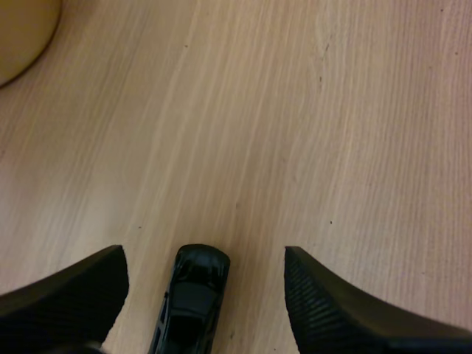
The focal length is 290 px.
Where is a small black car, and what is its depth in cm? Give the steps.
Pixel: (190, 305)
Edge pixels: (165, 295), (219, 311)
Size in pixels = √((219 − 165)² + (311 − 295)²) = 56 px
Actual size ≈ 2.7 cm
Distance = focal length × actual size / size in pixels = 290 × 2.7 / 56 = 14.0 cm
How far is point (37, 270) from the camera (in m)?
0.147
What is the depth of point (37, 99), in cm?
16.5
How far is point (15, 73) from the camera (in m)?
0.163
